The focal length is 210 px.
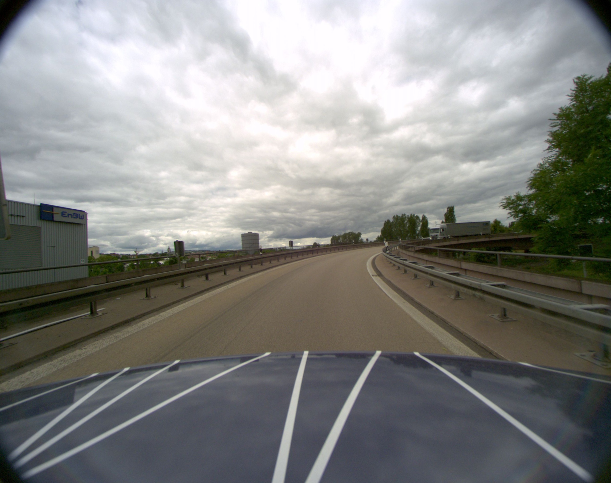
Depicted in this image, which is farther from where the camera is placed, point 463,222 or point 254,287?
point 463,222

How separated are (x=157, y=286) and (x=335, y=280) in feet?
19.9

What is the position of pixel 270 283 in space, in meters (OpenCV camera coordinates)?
(-1.47, 1.58, 8.67)

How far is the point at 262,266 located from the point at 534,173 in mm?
12377

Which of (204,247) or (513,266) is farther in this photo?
(513,266)

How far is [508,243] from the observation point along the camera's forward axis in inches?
2027

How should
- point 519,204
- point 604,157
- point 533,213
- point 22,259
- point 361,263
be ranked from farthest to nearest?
point 22,259 → point 361,263 → point 519,204 → point 533,213 → point 604,157

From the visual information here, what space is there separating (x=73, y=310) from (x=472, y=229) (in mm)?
61556

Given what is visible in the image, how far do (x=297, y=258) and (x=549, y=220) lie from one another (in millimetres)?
15848

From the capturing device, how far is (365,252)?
24562 mm

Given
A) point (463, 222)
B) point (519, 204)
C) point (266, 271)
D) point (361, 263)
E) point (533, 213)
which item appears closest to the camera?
point (533, 213)

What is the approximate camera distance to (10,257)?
938 inches

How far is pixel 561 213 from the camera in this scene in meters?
5.01

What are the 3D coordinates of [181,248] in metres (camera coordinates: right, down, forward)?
(-3.94, 0.15, 6.74)

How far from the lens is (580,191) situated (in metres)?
3.90

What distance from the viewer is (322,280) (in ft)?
29.1

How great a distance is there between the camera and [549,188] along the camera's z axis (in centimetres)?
531

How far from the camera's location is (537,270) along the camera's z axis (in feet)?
144

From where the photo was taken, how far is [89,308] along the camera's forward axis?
398 centimetres

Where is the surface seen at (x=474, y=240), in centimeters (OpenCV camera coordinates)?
(3441, -64, 4402)

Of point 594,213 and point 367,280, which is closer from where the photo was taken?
point 594,213

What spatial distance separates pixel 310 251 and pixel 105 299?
18138 millimetres

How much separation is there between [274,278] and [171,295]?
4163mm
